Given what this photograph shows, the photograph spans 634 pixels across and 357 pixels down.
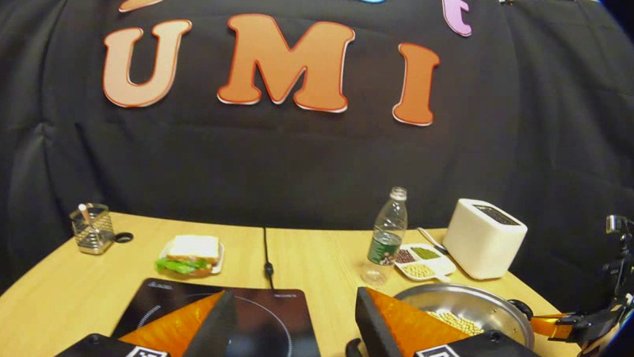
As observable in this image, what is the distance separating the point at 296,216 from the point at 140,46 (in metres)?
0.786

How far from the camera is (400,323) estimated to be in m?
0.103

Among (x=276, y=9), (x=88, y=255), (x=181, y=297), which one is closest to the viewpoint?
(x=181, y=297)

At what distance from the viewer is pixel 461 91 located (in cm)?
66.4

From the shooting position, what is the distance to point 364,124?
2.202 ft

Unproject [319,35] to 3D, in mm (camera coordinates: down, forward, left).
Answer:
(-438, 585, -19)

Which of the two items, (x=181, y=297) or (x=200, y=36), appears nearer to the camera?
(x=181, y=297)

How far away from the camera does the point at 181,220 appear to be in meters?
0.710

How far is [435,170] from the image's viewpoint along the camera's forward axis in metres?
0.720

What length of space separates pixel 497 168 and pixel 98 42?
4.729ft

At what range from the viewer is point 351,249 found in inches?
25.29

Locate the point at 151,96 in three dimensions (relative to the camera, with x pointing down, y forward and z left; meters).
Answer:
(-0.280, 0.592, 0.477)

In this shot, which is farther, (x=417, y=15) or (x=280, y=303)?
(x=417, y=15)

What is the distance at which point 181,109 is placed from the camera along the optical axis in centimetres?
61.8

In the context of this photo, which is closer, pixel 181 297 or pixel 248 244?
pixel 181 297

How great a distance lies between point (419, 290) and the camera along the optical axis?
1.171 feet

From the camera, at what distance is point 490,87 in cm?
67.7

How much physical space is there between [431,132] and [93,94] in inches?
42.75

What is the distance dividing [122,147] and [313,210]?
645mm

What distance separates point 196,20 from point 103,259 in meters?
0.768

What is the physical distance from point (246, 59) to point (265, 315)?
66.5 cm

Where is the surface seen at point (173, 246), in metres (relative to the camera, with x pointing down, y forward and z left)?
(0.167, 0.462, 0.305)

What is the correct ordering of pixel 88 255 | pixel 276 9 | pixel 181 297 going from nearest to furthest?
1. pixel 181 297
2. pixel 88 255
3. pixel 276 9
